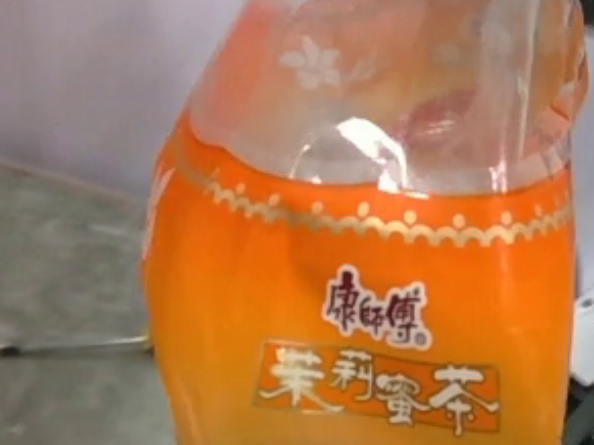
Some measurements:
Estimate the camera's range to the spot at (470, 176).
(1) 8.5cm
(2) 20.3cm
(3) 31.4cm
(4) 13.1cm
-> (1) 8.5cm
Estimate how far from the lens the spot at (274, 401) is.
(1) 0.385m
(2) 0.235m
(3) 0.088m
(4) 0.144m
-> (3) 0.088m
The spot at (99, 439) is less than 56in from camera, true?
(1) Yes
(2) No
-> (1) Yes
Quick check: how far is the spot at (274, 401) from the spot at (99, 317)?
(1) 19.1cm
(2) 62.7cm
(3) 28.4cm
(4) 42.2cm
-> (2) 62.7cm
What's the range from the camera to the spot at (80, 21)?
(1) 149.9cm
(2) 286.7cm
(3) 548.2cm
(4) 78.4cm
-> (4) 78.4cm
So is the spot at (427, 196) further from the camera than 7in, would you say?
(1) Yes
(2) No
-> (2) No
